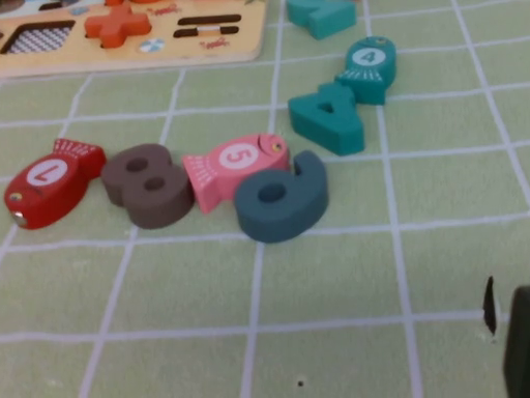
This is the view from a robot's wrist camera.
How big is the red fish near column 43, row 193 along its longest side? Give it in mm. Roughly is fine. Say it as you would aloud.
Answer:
forty-two millimetres
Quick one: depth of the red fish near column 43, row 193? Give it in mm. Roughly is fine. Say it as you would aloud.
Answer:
two hundred thirty-five millimetres
